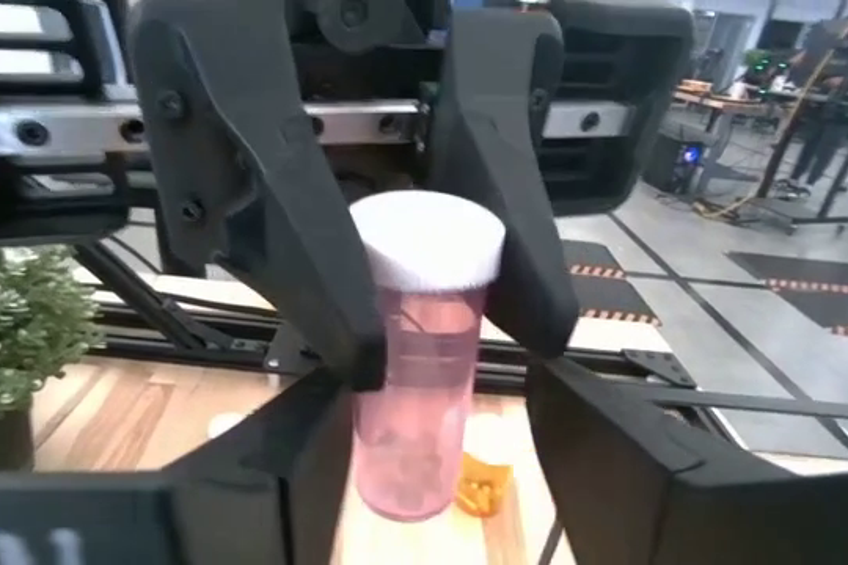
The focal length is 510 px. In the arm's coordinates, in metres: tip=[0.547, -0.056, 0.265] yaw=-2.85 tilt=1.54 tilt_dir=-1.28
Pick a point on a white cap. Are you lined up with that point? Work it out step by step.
White cap: pixel (427, 244)
Going straight down, the gripper lands at: (444, 370)
Offset right in the picture ≈ -0.009 m
Offset up in the picture ≈ -0.019 m, ignoring height (the point only appears above the landing spot because of the viewpoint)
Picture right, in the arm's axes = (cos(yaw), sin(yaw)) = (cos(-2.85), sin(-2.85)) = (-0.958, -0.287)
Picture up, in the arm's axes = (-sin(yaw), cos(yaw)) = (0.287, -0.958)
Move = offset right × picture right + offset up × picture up = -0.009 × (-0.958, -0.287) + (-0.019) × (0.287, -0.958) = (0.003, 0.021) m
Target = tip + move = (0.547, -0.056) + (0.003, 0.021) = (0.550, -0.035) m
Length of the move = √(0.003² + 0.021²) = 0.021 m
Lined up (within 0.02 m)? 0.021 ≥ 0.02, so no
